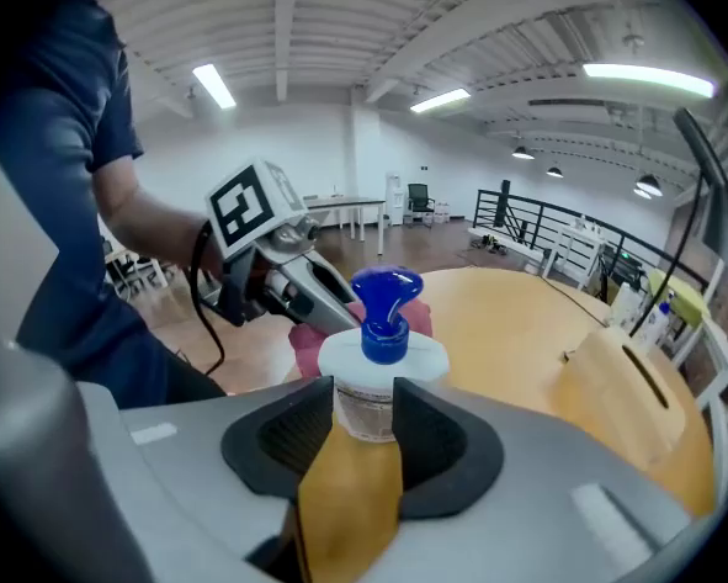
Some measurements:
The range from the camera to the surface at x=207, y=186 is 2.66 m.
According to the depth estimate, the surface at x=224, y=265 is 0.13 m from the camera.
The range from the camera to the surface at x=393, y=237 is 3.35 m.
